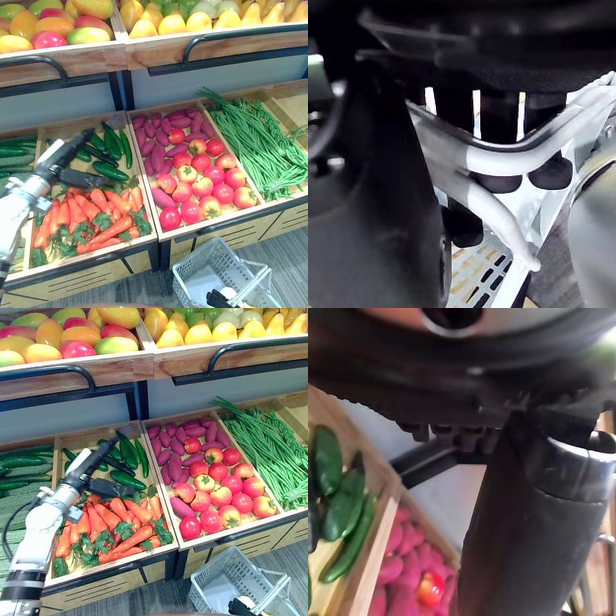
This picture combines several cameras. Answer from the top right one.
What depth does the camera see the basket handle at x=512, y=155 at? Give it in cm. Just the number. 8.5
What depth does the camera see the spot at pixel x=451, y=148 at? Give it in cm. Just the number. 8.5
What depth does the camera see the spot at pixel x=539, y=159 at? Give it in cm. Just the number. 8.8
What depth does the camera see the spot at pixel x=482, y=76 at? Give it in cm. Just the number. 6.0
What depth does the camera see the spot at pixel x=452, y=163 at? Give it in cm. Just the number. 8.7
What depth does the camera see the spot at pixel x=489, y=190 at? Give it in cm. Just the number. 9.5
